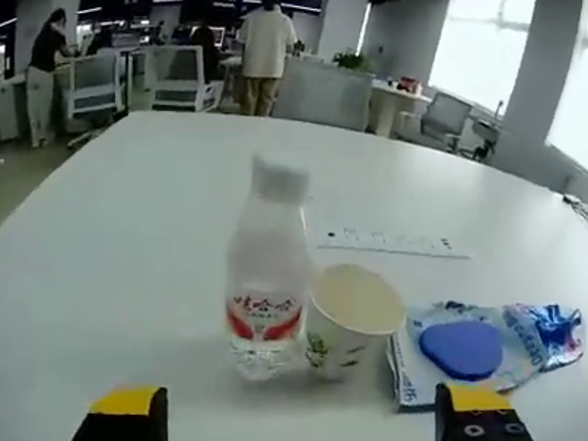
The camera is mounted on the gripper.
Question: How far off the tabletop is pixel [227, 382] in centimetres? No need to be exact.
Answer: 0

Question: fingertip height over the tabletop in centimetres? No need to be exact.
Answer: 11

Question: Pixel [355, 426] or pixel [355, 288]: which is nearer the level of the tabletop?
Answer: pixel [355, 426]

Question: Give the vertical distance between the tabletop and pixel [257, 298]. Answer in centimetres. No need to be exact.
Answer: 10

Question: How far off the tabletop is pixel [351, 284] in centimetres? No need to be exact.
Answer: 7

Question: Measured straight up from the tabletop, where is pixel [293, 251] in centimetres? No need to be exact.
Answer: 13

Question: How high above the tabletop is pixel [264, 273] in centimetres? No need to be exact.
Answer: 12

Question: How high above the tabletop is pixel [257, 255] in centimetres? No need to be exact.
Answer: 13

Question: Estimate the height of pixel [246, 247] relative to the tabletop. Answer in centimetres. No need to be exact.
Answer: 13

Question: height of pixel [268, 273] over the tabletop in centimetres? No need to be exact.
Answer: 12

